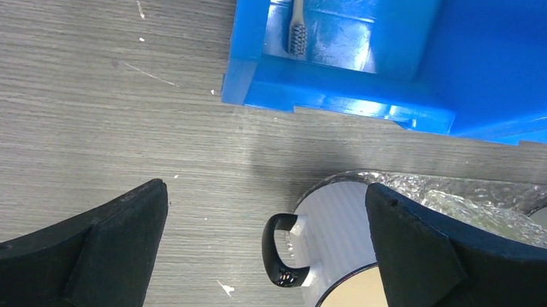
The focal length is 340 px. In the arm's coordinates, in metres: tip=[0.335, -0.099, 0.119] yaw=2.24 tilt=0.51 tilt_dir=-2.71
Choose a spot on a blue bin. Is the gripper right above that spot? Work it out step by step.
Blue bin: pixel (455, 42)
Spot straight below the gripper: (249, 119)
Gap right in the picture ≈ 0.126 m
Gap up in the picture ≈ 0.057 m
Picture right, in the arm's axes = (cos(yaw), sin(yaw)) = (cos(2.24), sin(2.24)) = (-0.620, 0.784)
Picture up, in the arm's axes = (-sin(yaw), cos(yaw)) = (-0.784, -0.620)
Move = gap right * picture right + gap up * picture up = 0.126 * (-0.620, 0.784) + 0.057 * (-0.784, -0.620) = (-0.123, 0.063) m
Goal = tip + move = (0.335, -0.099) + (-0.123, 0.063) = (0.212, -0.036) m
Distance to move = sqrt((-0.123)^2 + 0.063^2) = 0.138 m
Lined up (within 0.02 m)? 0.138 >= 0.02, so no
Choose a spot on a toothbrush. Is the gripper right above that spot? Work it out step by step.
Toothbrush: pixel (297, 40)
Spot straight below the gripper: (249, 119)
Gap right in the picture ≈ 0.030 m
Gap up in the picture ≈ 0.058 m
Picture right, in the arm's axes = (cos(yaw), sin(yaw)) = (cos(2.24), sin(2.24)) = (-0.620, 0.784)
Picture up, in the arm's axes = (-sin(yaw), cos(yaw)) = (-0.784, -0.620)
Move = gap right * picture right + gap up * picture up = 0.030 * (-0.620, 0.784) + 0.058 * (-0.784, -0.620) = (-0.064, -0.012) m
Goal = tip + move = (0.335, -0.099) + (-0.064, -0.012) = (0.271, -0.111) m
Distance to move = sqrt((-0.064)^2 + (-0.012)^2) = 0.065 m
Lined up (within 0.02 m)? 0.065 >= 0.02, so no
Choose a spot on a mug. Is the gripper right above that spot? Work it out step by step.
Mug: pixel (335, 276)
Spot straight below the gripper: (249, 119)
Gap right in the picture ≈ 0.040 m
Gap up in the picture ≈ -0.065 m
Picture right, in the arm's axes = (cos(yaw), sin(yaw)) = (cos(2.24), sin(2.24)) = (-0.620, 0.784)
Picture up, in the arm's axes = (-sin(yaw), cos(yaw)) = (-0.784, -0.620)
Move = gap right * picture right + gap up * picture up = 0.040 * (-0.620, 0.784) + (-0.065) * (-0.784, -0.620) = (0.026, 0.072) m
Goal = tip + move = (0.335, -0.099) + (0.026, 0.072) = (0.361, -0.027) m
Distance to move = sqrt(0.026^2 + 0.072^2) = 0.077 m
Lined up (within 0.02 m)? 0.077 >= 0.02, so no
